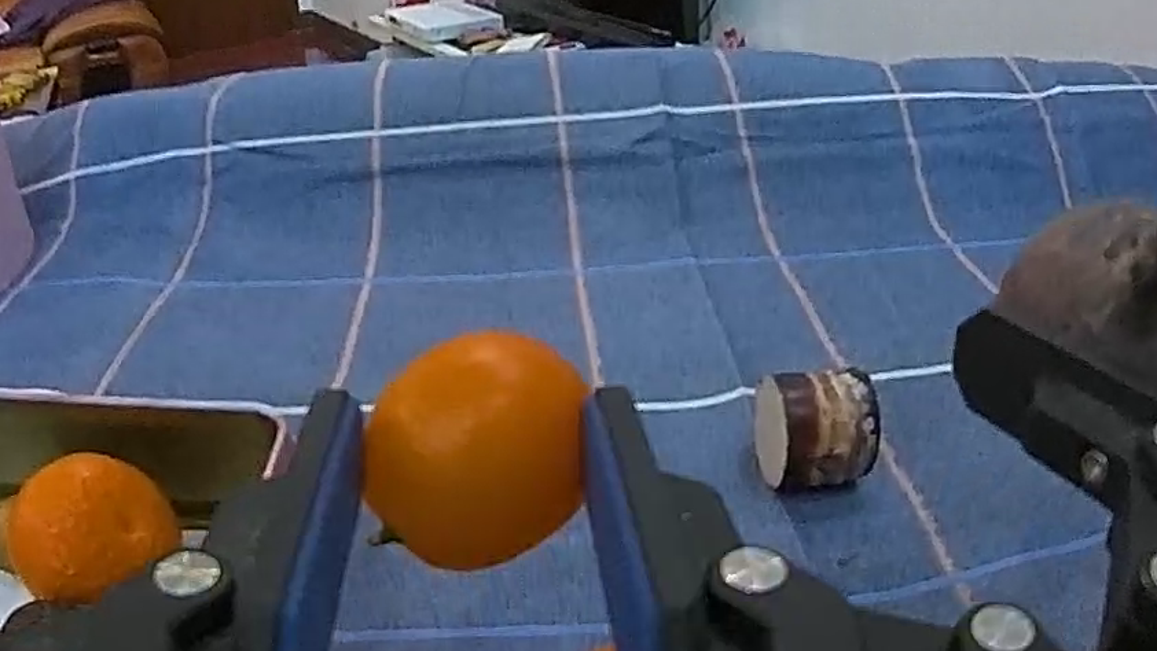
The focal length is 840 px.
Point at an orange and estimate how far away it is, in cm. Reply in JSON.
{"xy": [476, 466], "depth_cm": 11.3}
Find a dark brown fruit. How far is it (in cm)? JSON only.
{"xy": [1116, 280], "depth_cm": 9.7}
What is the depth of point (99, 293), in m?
0.355
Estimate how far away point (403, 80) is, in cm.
42.4
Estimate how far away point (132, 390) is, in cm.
28.4
